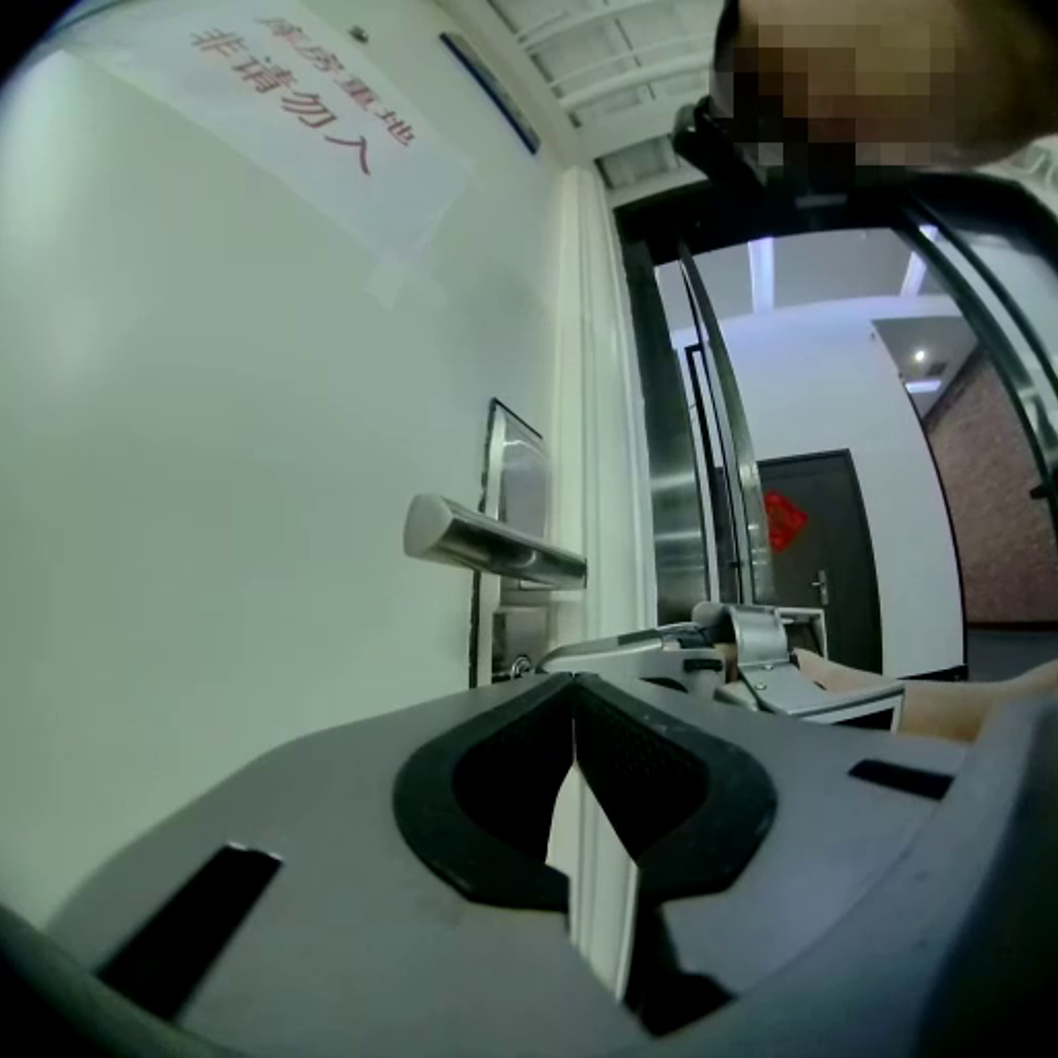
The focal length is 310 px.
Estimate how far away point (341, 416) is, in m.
0.127
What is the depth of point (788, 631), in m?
0.175
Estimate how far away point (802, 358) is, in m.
2.699
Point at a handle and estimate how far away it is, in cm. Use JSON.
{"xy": [443, 530], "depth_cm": 9.2}
